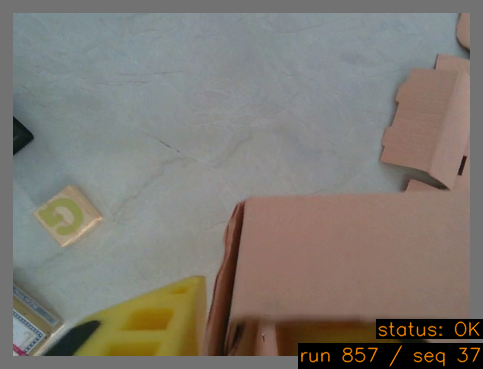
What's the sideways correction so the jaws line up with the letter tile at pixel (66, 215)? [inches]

left: 4.5 in

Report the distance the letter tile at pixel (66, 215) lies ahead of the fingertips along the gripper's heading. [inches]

3.6 in

